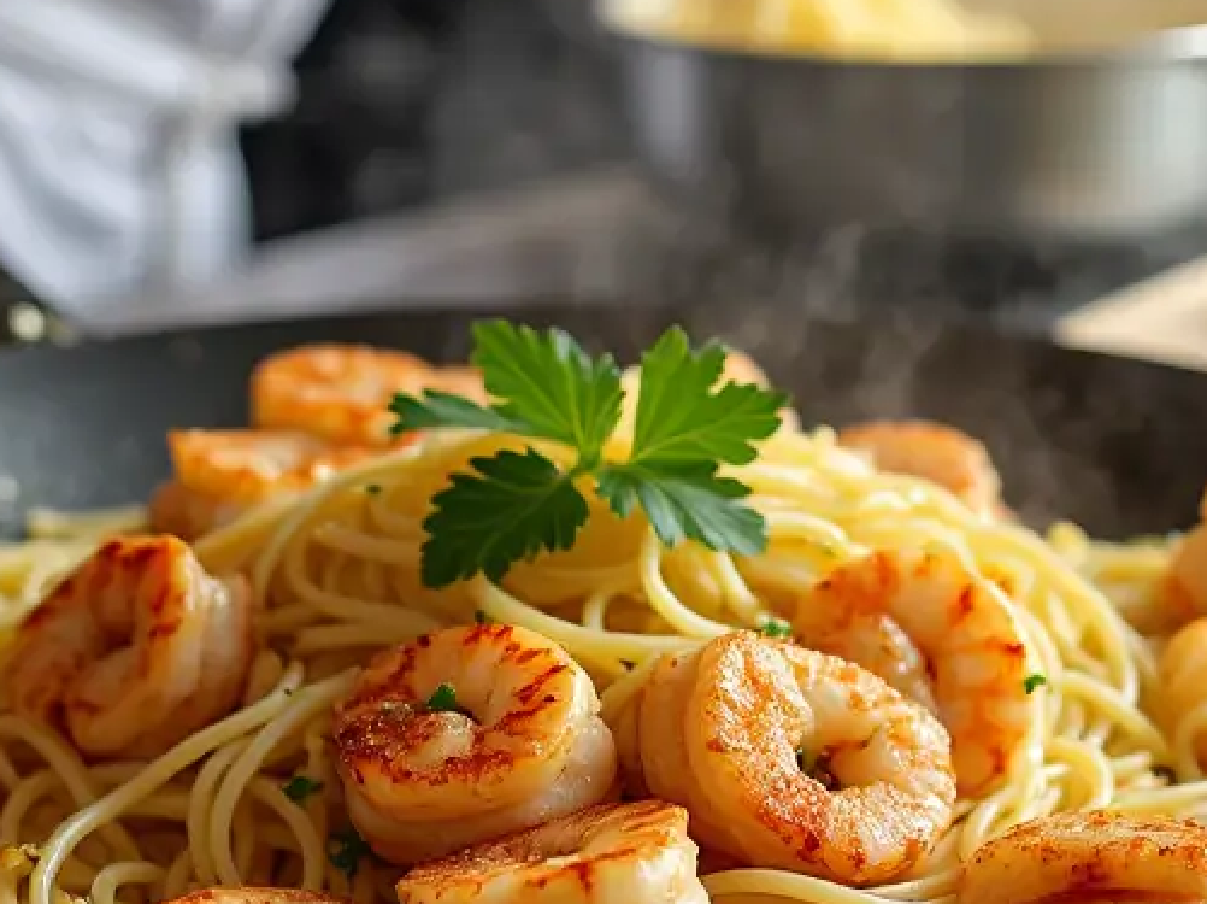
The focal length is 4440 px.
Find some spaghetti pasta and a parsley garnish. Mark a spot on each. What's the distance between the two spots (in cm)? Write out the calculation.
Spaghetti pasta: at (610, 623), depth ≈ 65.5 cm
Parsley garnish: at (584, 425), depth ≈ 63.6 cm
Gap in the image plane ≈ 3.0 cm
Depth gap = 65.5 - 63.6 = 1.9 cm
Total distance = √(gap in the image plane² + depth gap²) = √(3.0² + 1.9²) = 3.6 cm
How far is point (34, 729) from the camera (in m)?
0.64
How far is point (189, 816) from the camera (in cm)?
62.1
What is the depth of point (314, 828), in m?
0.61
